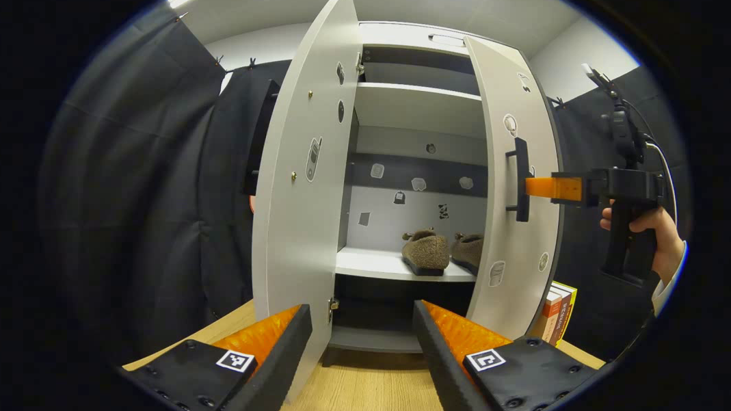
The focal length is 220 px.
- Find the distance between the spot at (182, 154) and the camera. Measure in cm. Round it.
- I'd estimate 80 cm.
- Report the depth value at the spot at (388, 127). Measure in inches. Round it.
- I'd estimate 30 in.
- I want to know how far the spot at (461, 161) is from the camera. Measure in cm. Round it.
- Roughly 76 cm.
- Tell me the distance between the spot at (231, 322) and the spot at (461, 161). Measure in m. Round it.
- Somewhere around 1.16 m.
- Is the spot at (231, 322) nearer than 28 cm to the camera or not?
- nope
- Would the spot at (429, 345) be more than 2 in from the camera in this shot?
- yep
